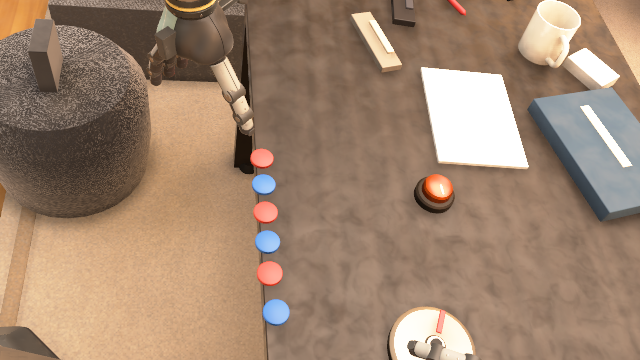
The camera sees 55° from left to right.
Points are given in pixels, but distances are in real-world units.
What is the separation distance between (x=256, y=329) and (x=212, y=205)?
1.294 ft

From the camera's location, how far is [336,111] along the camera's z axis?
1046mm

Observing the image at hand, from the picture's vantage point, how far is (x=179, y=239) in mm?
1678

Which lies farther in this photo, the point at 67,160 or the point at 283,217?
the point at 67,160

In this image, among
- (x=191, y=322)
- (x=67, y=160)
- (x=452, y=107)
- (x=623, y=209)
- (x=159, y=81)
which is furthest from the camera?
(x=191, y=322)

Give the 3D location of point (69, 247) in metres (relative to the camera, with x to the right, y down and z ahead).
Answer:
(-0.663, 0.179, 1.612)

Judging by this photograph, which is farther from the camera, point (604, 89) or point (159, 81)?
point (604, 89)

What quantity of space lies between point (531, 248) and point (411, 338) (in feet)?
0.884

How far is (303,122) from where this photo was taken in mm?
1019

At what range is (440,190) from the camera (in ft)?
3.076

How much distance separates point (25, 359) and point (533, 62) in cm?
108.0

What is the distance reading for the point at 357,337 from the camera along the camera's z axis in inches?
32.05

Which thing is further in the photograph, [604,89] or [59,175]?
[59,175]

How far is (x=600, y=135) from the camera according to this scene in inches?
42.20

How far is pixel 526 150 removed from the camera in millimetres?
1065

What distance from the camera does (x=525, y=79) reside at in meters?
1.174

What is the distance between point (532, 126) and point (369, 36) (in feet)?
1.126

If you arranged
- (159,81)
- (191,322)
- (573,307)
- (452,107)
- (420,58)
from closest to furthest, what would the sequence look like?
(159,81), (573,307), (452,107), (420,58), (191,322)

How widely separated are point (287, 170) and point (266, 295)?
21.5cm

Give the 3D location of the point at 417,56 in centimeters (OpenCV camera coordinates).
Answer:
(18.6, -23.6, 116.2)

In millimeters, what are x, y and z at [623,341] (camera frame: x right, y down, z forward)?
(437, 232, 876)

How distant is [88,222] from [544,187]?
47.25 inches

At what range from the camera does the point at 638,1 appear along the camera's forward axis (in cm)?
273.9
